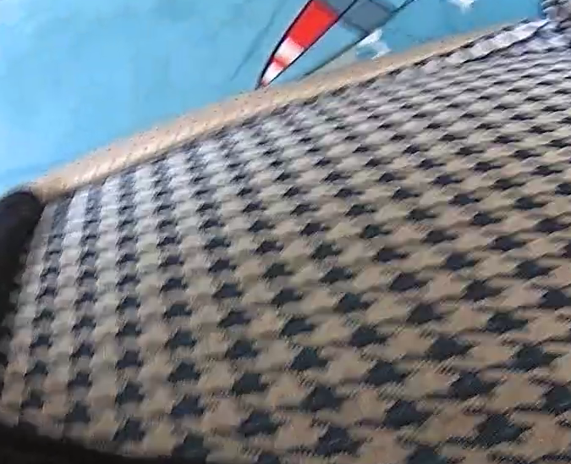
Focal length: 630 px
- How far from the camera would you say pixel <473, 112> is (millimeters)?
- I'd estimate 382 millimeters.
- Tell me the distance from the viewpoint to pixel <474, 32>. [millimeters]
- Depth: 519 millimeters.
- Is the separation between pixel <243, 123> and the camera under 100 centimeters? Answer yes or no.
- Yes
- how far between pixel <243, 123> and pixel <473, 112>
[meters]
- My estimate is 0.177 meters.
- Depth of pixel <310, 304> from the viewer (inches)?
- Roughly 10.2 inches.
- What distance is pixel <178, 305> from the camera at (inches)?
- 11.3 inches from the camera.
